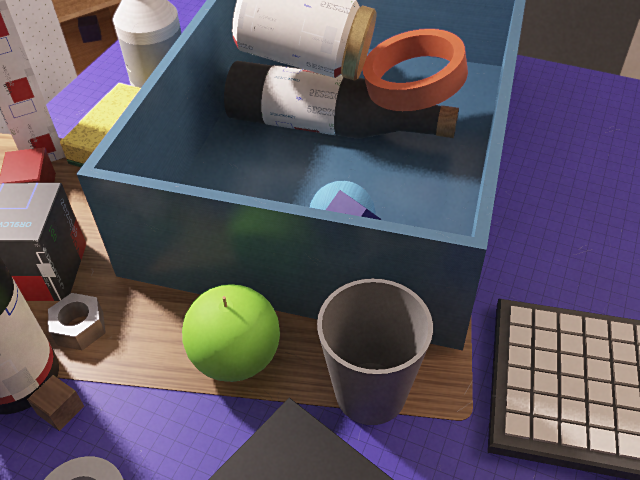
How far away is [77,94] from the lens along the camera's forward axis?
2.565 ft

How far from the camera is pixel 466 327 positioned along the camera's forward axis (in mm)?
518

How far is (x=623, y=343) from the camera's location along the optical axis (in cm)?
52.3

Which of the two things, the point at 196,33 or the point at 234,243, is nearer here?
the point at 234,243

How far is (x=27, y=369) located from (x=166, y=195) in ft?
0.521

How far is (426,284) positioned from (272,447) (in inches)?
6.11

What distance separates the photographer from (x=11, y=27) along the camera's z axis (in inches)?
23.46

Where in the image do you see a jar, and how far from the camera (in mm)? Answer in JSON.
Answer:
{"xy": [307, 33], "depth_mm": 598}

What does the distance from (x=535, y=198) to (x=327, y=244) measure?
0.849 feet

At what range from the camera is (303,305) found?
55.5cm

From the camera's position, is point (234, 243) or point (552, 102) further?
point (552, 102)

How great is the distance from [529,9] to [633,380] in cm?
128.5

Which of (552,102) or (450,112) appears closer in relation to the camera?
(450,112)

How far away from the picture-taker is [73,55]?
69.98 inches

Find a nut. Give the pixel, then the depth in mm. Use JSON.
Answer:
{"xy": [71, 312], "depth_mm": 564}

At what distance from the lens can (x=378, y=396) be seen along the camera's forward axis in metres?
0.457

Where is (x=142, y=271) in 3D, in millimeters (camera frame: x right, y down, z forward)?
(-150, 27, 583)

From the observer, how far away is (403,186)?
662 millimetres

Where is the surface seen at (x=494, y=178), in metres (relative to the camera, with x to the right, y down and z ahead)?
(0.125, -0.044, 0.497)
